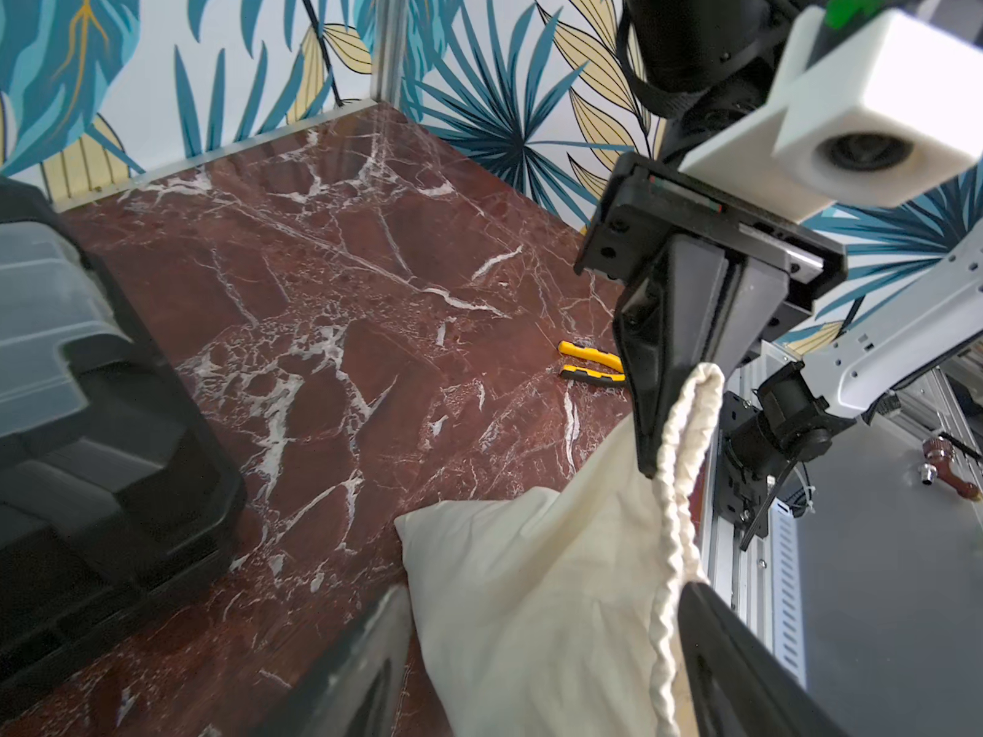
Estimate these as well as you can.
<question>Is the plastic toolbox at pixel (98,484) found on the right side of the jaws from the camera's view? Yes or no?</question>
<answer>No.</answer>
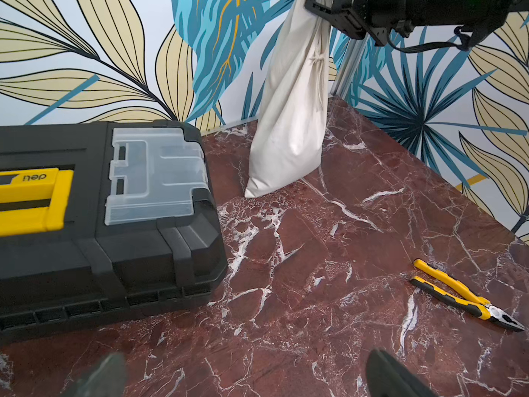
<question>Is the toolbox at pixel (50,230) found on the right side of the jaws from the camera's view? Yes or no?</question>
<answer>No.</answer>
